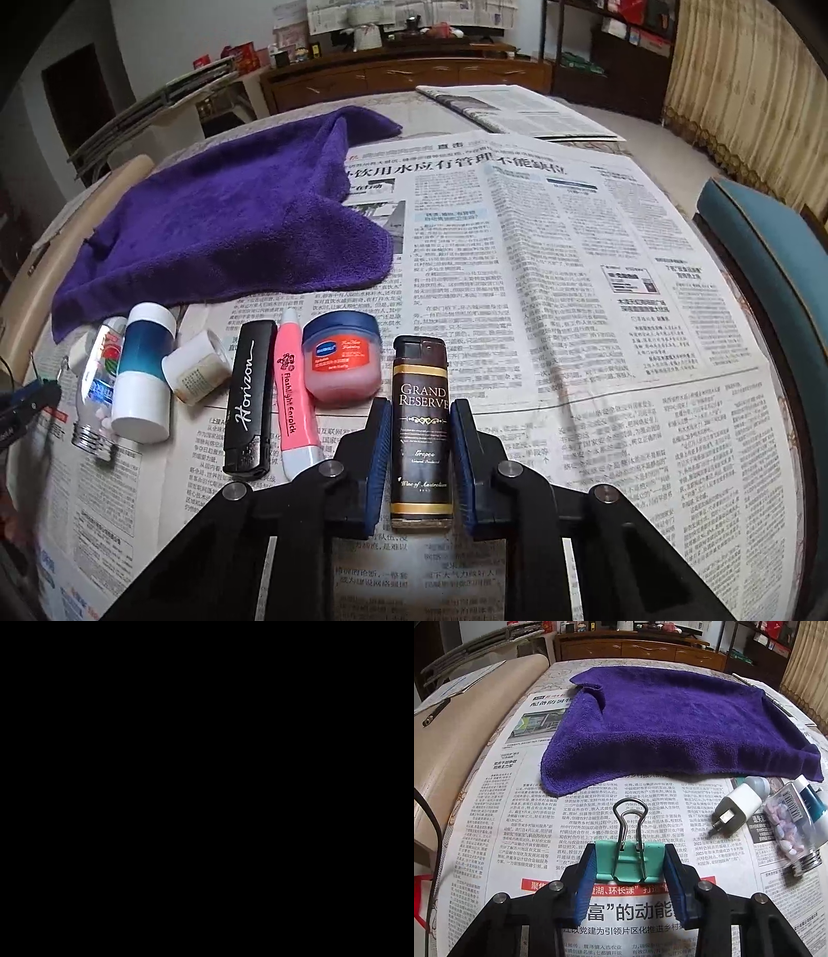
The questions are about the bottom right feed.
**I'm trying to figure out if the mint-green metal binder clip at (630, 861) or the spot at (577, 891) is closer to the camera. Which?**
The spot at (577, 891).

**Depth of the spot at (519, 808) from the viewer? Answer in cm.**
14.6 centimeters.

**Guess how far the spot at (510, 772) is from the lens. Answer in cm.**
17.2 centimeters.

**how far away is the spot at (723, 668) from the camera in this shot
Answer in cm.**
167.1 centimeters.

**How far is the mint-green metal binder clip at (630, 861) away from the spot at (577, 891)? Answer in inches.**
1.7 inches.

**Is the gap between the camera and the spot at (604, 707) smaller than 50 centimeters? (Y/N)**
Y.

